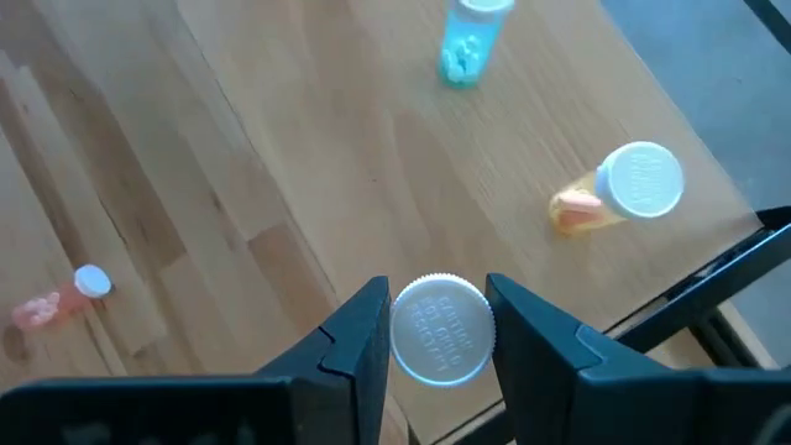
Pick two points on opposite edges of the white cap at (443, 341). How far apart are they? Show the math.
Physical size ≈ 2.7 cm
Edge pixels: (443, 273), (443, 387)
Apparent size = 387 - 273 = 114 px
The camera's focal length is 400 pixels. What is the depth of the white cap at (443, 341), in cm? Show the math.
Distance = focal length × physical size / apparent size = 400 × 2.7 / 114 = 9.5 cm
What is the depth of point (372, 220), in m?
0.193
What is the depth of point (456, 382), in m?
0.094
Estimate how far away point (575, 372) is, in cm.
6.0
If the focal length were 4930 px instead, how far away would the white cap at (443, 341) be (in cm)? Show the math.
Distance = focal length × physical size / apparent size = 4930 × 2.7 / 114 = 116.8 cm
